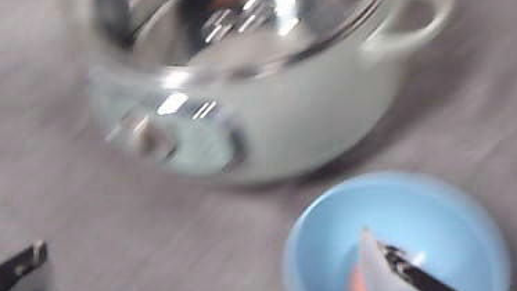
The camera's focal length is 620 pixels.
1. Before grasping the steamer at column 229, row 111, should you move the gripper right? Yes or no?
yes
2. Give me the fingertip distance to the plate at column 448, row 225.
Distance is 297 millimeters.
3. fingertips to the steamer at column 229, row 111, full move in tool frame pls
You'd move 12 millimeters to the right, 51 millimeters down and 248 millimeters forward.
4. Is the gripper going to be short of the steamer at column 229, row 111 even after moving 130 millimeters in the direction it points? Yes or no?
yes
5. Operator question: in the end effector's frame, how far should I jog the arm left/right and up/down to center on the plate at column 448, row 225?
To line the gripper up with the plate at column 448, row 225 in its own frame, it should move 148 millimeters to the right and 119 millimeters down.
